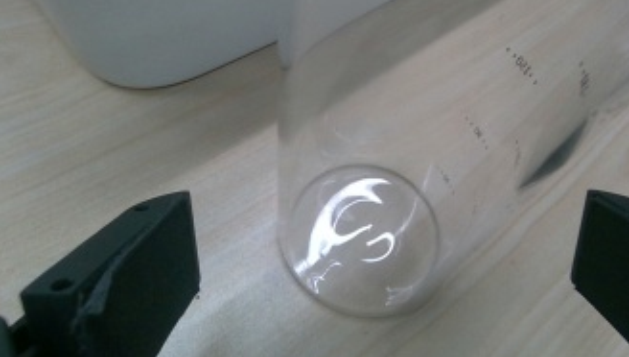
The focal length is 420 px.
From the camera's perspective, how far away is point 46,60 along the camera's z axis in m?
0.171

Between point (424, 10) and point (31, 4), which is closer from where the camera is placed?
point (31, 4)

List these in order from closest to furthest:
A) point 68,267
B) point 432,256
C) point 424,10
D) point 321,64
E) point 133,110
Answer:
point 68,267, point 432,256, point 133,110, point 321,64, point 424,10

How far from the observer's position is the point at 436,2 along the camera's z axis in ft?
0.711

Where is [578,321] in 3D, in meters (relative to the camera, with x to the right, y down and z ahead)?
(0.088, 0.048, 0.131)

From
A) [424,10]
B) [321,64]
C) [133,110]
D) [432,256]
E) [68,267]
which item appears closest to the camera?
[68,267]

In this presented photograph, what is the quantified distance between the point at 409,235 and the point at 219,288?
65 millimetres

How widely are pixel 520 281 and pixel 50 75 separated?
190 mm

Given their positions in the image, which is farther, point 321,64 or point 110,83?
point 321,64

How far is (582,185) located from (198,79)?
16.2cm

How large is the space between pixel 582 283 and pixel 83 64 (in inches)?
6.94

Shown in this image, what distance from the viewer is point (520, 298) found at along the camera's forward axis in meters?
0.134

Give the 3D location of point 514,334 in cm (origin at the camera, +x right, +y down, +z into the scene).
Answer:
(6.4, 5.0, 12.8)

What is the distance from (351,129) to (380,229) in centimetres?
4.4

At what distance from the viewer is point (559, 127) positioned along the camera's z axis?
0.580 feet

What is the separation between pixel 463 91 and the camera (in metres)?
0.183

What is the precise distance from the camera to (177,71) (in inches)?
6.40

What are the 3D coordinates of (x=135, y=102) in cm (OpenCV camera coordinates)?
(-6.8, -2.9, 16.4)

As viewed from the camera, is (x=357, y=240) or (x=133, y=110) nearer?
(x=357, y=240)

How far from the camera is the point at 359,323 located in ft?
0.414

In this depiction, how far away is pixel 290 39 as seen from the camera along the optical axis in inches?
7.44

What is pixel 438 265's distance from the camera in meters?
0.138

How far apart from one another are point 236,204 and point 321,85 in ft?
0.215
